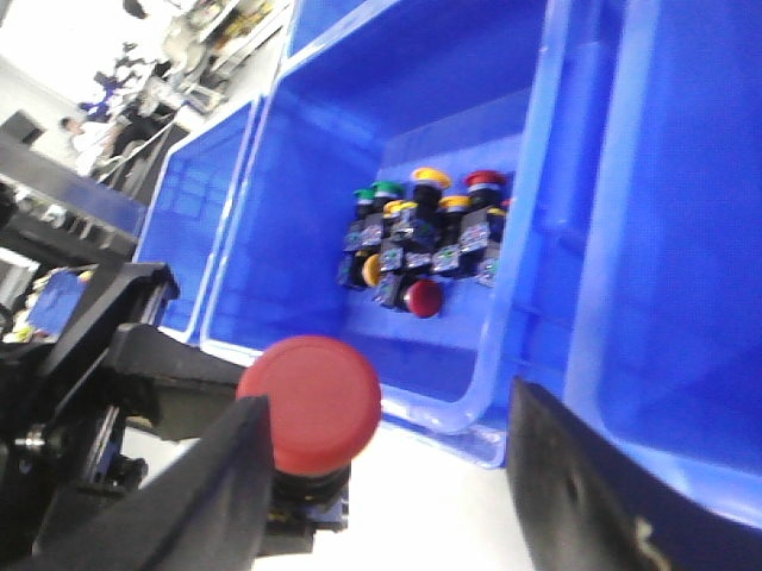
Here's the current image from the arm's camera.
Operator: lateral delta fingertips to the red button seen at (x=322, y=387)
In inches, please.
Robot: 0.7 inches to the left
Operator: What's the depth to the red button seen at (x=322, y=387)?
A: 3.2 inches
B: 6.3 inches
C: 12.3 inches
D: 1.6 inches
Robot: B
